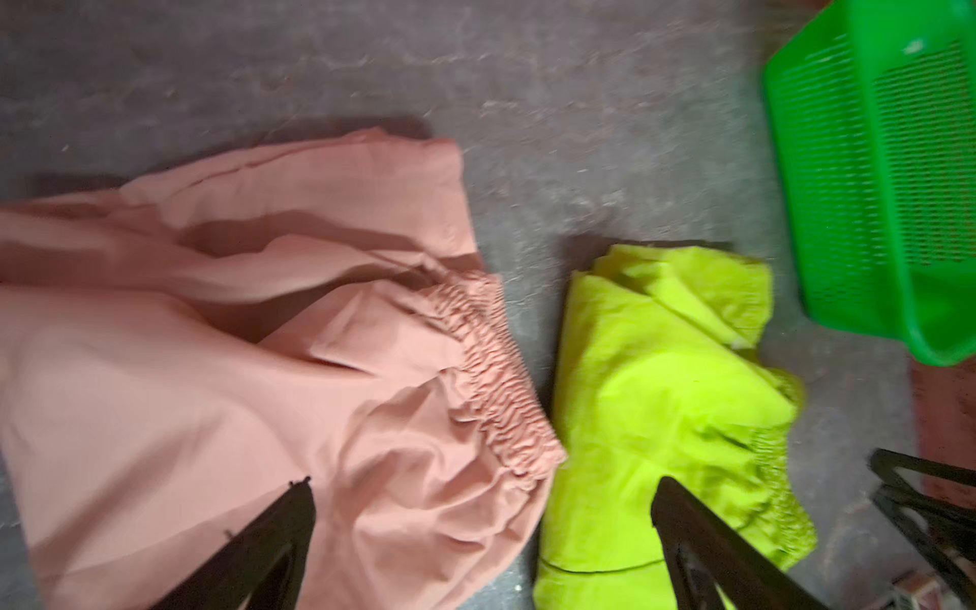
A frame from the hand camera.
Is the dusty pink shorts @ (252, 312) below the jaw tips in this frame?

No

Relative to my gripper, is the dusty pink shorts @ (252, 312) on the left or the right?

Left

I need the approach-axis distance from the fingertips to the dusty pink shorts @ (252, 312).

4.3 in

